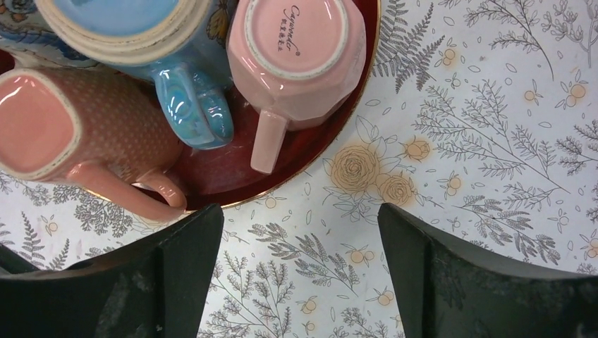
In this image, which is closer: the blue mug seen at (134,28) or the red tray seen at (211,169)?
blue mug
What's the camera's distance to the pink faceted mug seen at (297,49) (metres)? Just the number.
0.141
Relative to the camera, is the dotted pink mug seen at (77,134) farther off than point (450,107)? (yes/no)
No
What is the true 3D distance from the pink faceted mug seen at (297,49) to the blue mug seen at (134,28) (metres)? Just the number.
0.072
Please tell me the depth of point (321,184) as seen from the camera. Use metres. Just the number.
0.261
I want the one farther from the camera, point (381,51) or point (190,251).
point (381,51)
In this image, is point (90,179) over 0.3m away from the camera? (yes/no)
No
